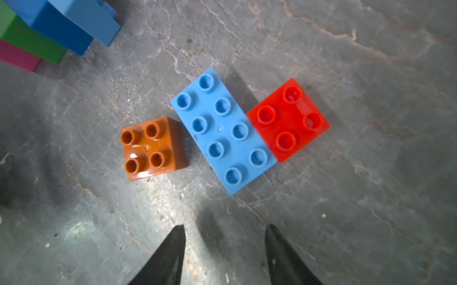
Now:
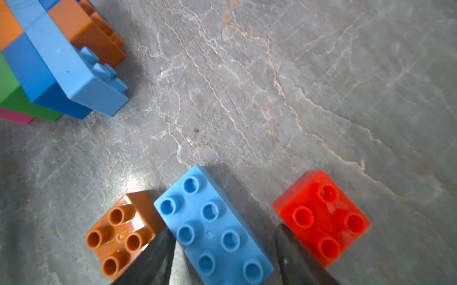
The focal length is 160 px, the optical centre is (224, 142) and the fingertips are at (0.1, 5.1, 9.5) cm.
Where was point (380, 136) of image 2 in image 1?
[370, 4]
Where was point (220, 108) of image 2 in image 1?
[209, 14]
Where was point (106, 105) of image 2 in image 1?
[102, 30]
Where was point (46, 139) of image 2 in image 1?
[53, 81]
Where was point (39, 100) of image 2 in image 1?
[37, 24]
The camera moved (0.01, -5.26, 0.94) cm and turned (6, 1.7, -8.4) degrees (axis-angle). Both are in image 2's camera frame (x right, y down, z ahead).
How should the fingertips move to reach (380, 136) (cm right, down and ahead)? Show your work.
In image 1: (370, 4)
Lens distortion: small, but non-square pixels can throw off triangulation
Depth ≈ 10.1 cm
Right of the camera = (x - centre x) * depth / focal length = (380 - 224) * 10.1 / 160 = 9.8 cm
Down from the camera = (y - centre y) * depth / focal length = (136 - 142) * 10.1 / 160 = -0.4 cm
Offset = (right, down, depth) - fingertips = (9.8, -0.4, 10.1) - (0.1, 5.1, 9.5) = (9.7, -5.5, 0.6) cm
Between the fingers? no
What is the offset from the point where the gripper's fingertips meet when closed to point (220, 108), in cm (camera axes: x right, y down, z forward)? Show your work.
In image 1: (209, 14)
Lens distortion: small, but non-square pixels can throw off triangulation
Depth ≈ 11.5 cm
Right of the camera ≈ -0.2 cm
Down from the camera ≈ -2.2 cm
Offset = (right, down, depth) - fingertips = (-0.2, -2.2, 11.5) - (0.1, 5.1, 9.5) = (-0.3, -7.3, 2.0) cm
Between the fingers? no
